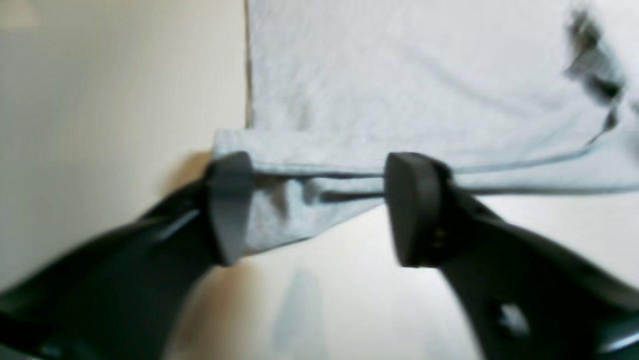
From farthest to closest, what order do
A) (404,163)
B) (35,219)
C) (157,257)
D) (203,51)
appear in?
1. (203,51)
2. (35,219)
3. (404,163)
4. (157,257)

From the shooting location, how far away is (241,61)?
0.25 metres

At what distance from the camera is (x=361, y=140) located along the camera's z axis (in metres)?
0.23

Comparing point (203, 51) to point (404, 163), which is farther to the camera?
point (203, 51)

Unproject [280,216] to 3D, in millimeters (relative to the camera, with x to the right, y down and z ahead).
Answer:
(-32, 24, 197)

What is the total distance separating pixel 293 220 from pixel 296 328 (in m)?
0.07

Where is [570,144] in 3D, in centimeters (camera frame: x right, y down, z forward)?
(22.2, -3.5, 24.1)

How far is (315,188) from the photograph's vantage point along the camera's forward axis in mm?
207

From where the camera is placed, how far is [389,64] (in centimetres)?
26.1

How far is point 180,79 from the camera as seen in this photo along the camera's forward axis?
233 millimetres

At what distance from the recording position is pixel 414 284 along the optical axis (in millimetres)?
186

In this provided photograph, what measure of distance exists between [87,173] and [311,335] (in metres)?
0.19

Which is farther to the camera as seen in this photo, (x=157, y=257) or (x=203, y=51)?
(x=203, y=51)

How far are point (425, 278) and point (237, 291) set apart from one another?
0.13m

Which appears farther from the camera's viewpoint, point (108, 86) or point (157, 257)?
point (108, 86)

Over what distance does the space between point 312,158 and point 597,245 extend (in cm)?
22.9

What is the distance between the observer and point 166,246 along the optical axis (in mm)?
65

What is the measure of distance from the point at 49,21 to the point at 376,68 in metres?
0.31

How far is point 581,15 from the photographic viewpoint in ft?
1.05

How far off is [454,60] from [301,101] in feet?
0.53

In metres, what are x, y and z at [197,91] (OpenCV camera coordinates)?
(-0.108, -0.078, 0.230)

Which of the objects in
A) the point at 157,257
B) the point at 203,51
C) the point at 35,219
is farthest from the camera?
the point at 203,51

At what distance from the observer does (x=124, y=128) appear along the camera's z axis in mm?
210
